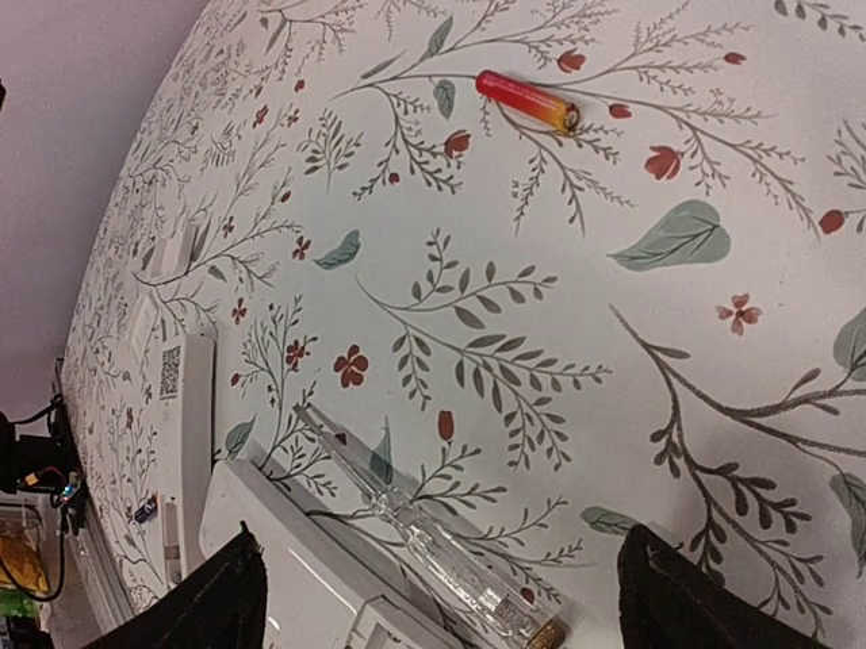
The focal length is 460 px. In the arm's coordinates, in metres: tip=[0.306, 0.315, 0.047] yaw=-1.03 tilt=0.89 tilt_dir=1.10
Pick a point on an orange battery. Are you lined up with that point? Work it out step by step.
Orange battery: pixel (524, 98)
Going straight down, the gripper lands at: (513, 531)
Error right in the picture ≈ 0.021 m
Error up in the picture ≈ 0.136 m
Picture right, in the arm's axes = (cos(yaw), sin(yaw)) = (cos(-1.03), sin(-1.03)) = (0.515, -0.857)
Picture up, in the arm's axes = (-sin(yaw), cos(yaw)) = (0.857, 0.515)
Move = error right × picture right + error up × picture up = 0.021 × (0.515, -0.857) + 0.136 × (0.857, 0.515) = (0.127, 0.052) m
Target = tip + move = (0.306, 0.315) + (0.127, 0.052) = (0.433, 0.367) m
Length of the move = √(0.127² + 0.052²) = 0.137 m
Lined up (within 0.02 m)? 0.137 ≥ 0.02, so no
